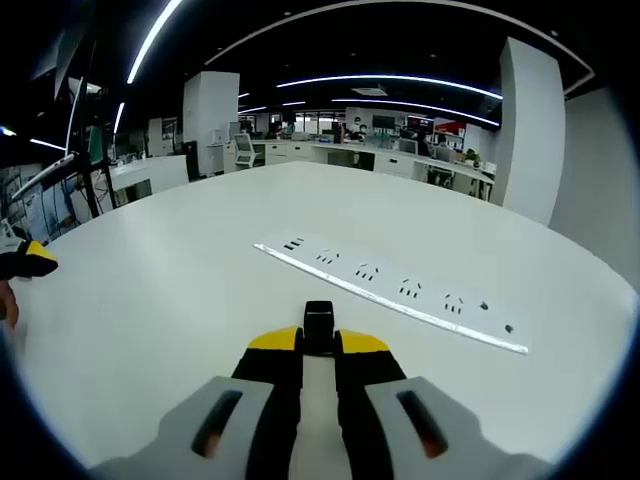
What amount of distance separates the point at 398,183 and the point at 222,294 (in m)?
0.55

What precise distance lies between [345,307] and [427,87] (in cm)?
557.7

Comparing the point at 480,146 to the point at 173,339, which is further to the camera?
the point at 480,146

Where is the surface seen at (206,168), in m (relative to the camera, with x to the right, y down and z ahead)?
(-2.440, -1.509, 3.928)

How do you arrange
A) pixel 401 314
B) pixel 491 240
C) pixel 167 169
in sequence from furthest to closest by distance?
pixel 167 169 → pixel 491 240 → pixel 401 314

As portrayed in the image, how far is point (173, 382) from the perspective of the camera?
79mm

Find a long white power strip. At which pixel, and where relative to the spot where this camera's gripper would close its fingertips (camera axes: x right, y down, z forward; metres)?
[390,280], offset (0.053, -0.017, 0.053)

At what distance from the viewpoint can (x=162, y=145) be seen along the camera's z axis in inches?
155.41

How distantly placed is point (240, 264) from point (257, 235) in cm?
6.1

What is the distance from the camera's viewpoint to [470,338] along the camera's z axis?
0.12 meters

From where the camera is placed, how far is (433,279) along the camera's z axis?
18.1 cm

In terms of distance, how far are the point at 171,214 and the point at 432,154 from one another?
4.07 meters

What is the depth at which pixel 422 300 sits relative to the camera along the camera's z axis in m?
0.16

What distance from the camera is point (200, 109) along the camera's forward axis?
3293 mm

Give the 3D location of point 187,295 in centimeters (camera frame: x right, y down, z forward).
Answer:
(-11.1, 4.9, 14.8)

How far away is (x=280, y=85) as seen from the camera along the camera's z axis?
415.6cm

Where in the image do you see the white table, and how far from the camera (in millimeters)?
[180,300], 141 millimeters

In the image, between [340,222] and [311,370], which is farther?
[340,222]

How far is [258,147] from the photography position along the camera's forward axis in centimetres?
298.3
